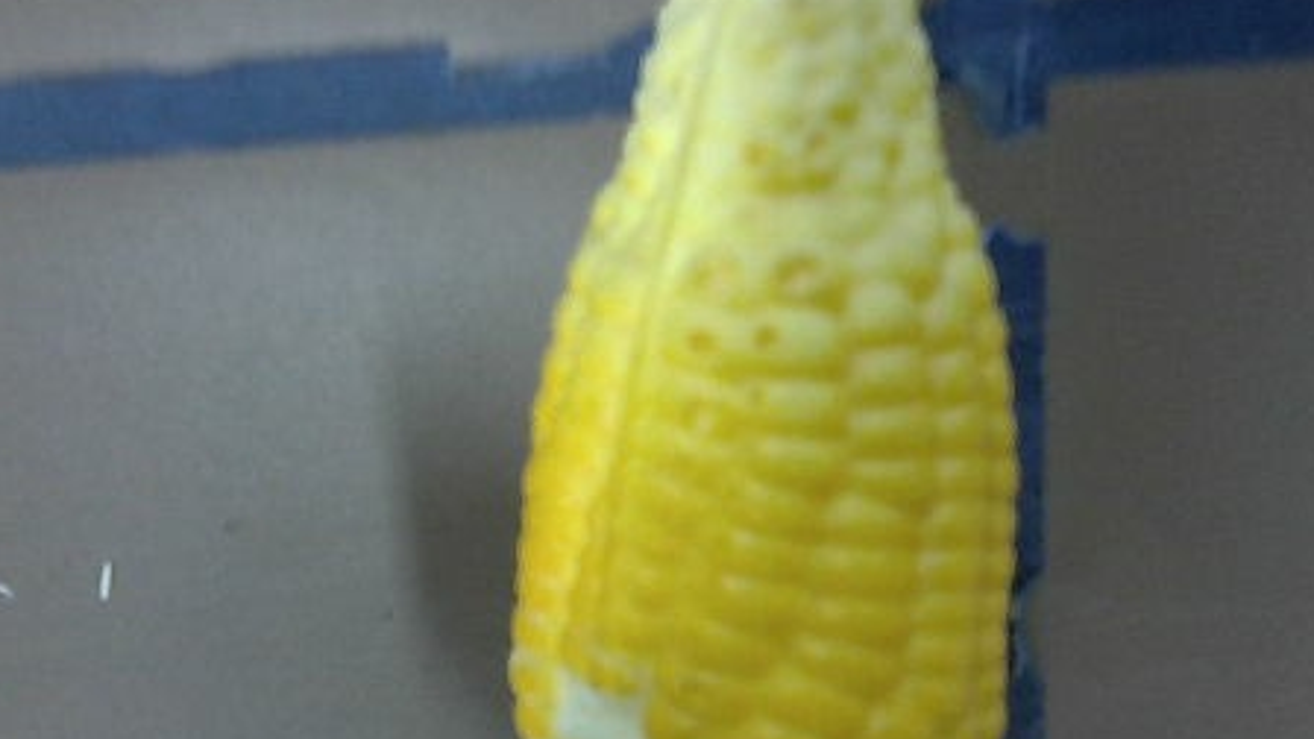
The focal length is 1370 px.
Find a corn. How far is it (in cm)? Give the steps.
Pixel: (766, 546)
Opposite edges: (536, 429), (1013, 456)
Apparent size = sqrt((1013 - 536)^2 + (456 - 429)^2) = 478 px
Actual size: about 4.3 cm
Depth = focal length * actual size / apparent size = 1370 * 4.3 / 478 = 12.3 cm
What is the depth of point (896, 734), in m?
0.12
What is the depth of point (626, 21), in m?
0.16
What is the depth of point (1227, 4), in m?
0.16
